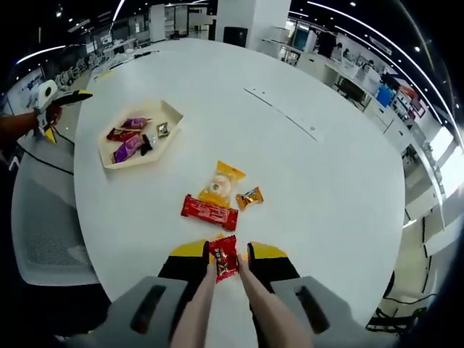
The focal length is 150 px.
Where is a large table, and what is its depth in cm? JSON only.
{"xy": [304, 188], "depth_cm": 27.1}
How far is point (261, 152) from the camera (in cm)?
30.8
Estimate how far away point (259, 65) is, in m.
0.645
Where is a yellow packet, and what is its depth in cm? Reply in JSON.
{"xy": [221, 185], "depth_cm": 23.7}
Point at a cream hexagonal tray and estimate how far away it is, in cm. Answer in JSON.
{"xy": [168, 116], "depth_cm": 33.0}
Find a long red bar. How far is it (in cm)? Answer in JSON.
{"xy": [209, 213], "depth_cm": 22.1}
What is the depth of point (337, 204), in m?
0.258
